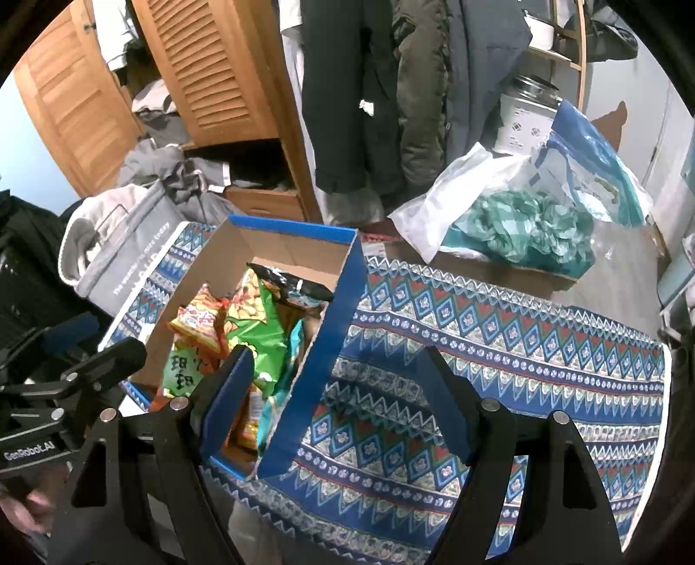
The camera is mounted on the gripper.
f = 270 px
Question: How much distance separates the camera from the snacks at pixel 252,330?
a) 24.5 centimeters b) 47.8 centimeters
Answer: a) 24.5 centimeters

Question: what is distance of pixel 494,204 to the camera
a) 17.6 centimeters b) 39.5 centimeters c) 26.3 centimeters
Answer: b) 39.5 centimeters

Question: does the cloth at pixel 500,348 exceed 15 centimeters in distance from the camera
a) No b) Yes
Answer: b) Yes

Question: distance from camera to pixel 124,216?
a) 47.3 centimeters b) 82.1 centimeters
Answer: a) 47.3 centimeters

